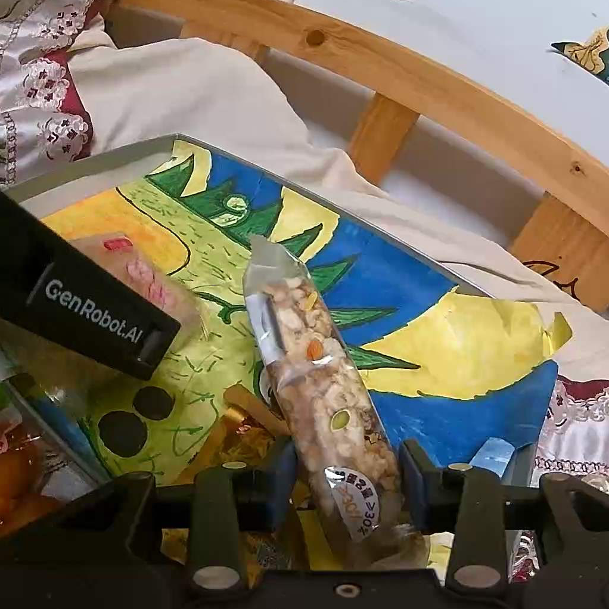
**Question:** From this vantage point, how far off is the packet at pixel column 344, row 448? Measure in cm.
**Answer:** about 13.7 cm

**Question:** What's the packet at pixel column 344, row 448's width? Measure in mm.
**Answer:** about 28 mm

